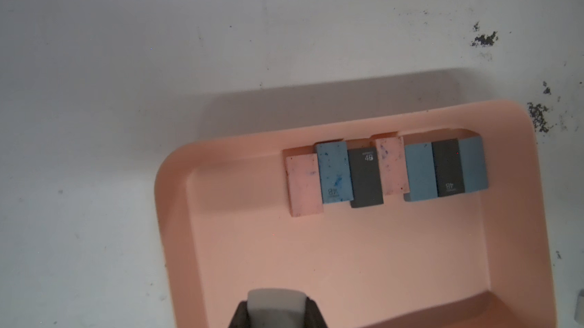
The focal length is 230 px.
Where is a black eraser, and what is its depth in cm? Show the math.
Pixel: (362, 157)
Edges: (361, 148), (367, 206)
Apparent size = √((367 − 361)² + (206 − 148)²) = 58 px
Actual size ≈ 4.4 cm
Distance = focal length × actual size / apparent size = 230 × 4.4 / 58 = 17.4 cm
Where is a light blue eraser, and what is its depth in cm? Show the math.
Pixel: (472, 155)
Edges: (469, 138), (477, 190)
Apparent size = √((477 − 469)² + (190 − 138)²) = 53 px
Actual size ≈ 4.3 cm
Distance = focal length × actual size / apparent size = 230 × 4.3 / 53 = 18.7 cm
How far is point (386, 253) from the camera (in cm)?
19.8
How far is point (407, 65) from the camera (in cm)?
20.2
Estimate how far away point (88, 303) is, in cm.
16.7
